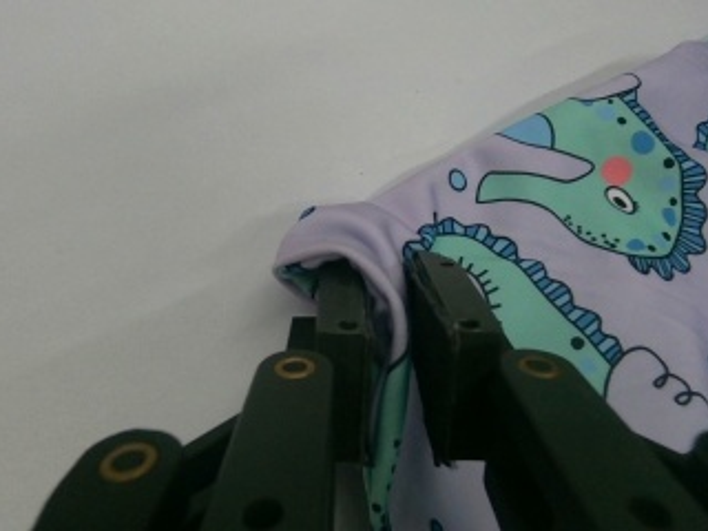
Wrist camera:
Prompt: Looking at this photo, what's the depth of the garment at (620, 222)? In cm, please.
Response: Approximately 11.3 cm

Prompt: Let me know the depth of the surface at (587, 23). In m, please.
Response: Approximately 0.188 m

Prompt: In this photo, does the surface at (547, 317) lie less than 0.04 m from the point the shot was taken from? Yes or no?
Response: No

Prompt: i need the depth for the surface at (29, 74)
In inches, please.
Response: Approximately 4.8 in

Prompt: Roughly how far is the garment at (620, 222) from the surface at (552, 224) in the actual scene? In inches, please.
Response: Approximately 0.7 in

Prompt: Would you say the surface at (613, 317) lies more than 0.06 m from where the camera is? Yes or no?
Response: Yes

